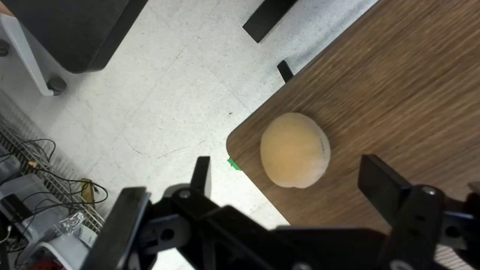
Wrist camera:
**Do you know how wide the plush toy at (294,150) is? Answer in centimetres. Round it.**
About 5cm.

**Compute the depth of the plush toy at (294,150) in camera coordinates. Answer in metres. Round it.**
About 0.18m.

